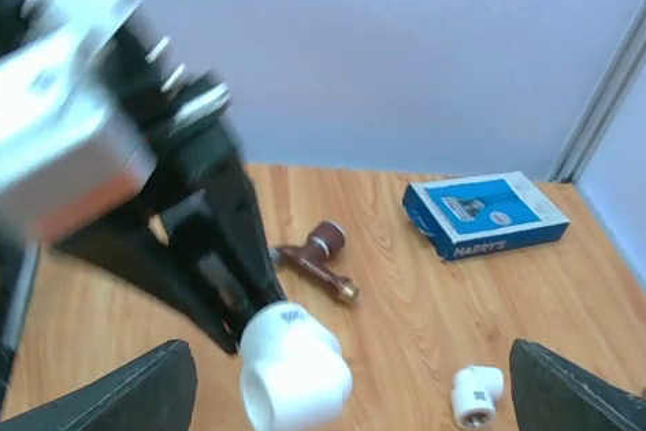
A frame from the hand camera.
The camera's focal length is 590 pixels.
If the brown-handled tap and the white elbow fitting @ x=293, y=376 were slid sideways until both sat on one line of sight from the camera, which would block the view of the other, the brown-handled tap or the white elbow fitting? Return JSON. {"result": "the white elbow fitting"}
To photograph it on a seamless paper sweep, which of the blue box @ x=482, y=215 or the white elbow fitting would need the longer sheet? Return JSON. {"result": "the blue box"}
Suppose you set the white elbow fitting and the blue box @ x=482, y=215 one over the other. Which one could fully conceal the other beneath it, the blue box @ x=482, y=215 or the white elbow fitting? Return JSON. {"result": "the blue box"}
If a photographer sorted just the white elbow fitting and the brown-handled tap into near and far layers, would the brown-handled tap go in the foreground or the background? Return JSON. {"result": "the background"}
